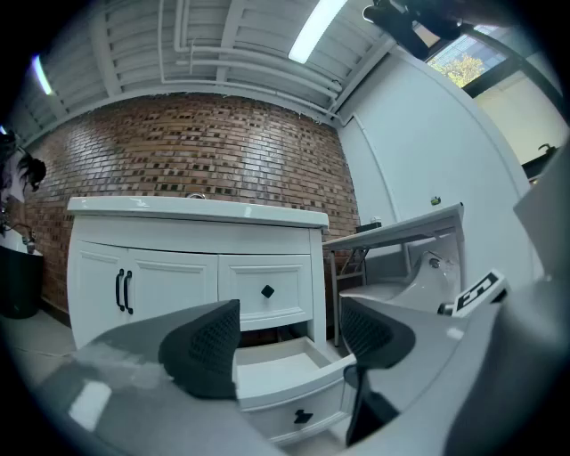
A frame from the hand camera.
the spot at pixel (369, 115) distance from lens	1.111 meters.
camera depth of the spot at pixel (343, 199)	1.250 meters.
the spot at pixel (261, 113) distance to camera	1.222 meters.
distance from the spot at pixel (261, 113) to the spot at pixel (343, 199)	1.315 meters.
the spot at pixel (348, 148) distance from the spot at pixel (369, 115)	0.467 meters.
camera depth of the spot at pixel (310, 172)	1.193 meters.
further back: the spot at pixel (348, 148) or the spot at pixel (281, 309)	The spot at pixel (348, 148).
